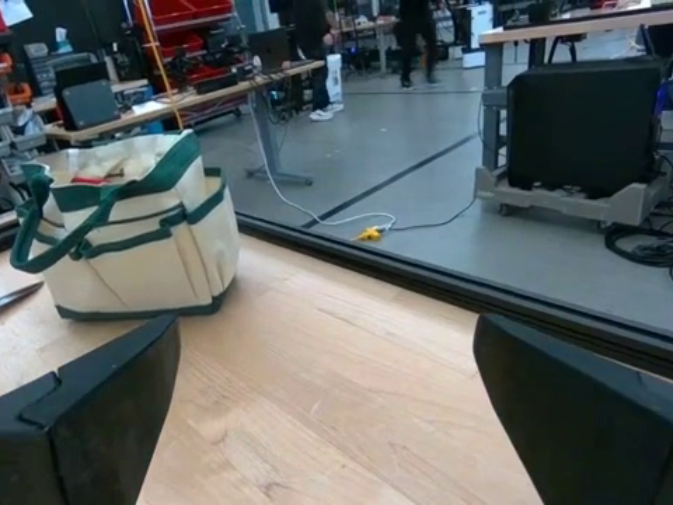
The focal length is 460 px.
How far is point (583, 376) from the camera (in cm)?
7.2
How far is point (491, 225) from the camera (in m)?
2.238
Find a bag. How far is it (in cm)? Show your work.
Location: (128, 240)
Edge pixels: (16, 234), (235, 219)
Span in the image = sqrt((235 - 16)**2 + (234 - 219)**2) = 220 px
Real span ~ 17.7 cm
Depth = focal length * real span / span in the image = 460 * 17.7 / 220 = 37.0 cm
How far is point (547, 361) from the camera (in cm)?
8.1
